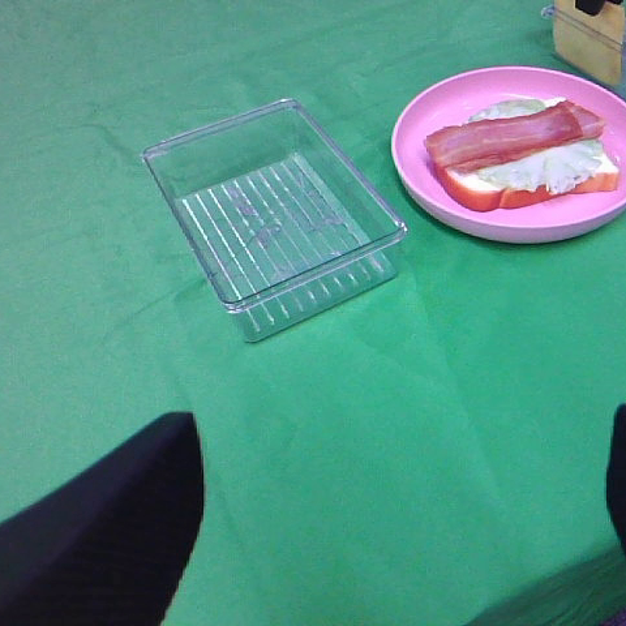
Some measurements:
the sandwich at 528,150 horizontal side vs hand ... right
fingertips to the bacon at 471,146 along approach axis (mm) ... 420
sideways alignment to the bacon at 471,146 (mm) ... right by 61
